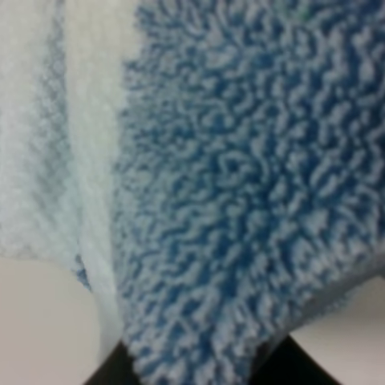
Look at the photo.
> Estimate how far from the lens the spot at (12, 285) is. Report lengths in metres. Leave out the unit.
0.271
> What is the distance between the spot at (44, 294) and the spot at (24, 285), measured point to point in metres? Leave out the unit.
0.012
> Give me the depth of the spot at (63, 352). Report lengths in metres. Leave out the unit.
0.288
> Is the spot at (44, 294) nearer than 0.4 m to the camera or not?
yes
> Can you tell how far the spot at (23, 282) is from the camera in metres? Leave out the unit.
0.271
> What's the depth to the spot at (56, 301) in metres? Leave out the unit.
0.275
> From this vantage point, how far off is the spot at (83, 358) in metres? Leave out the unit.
0.290
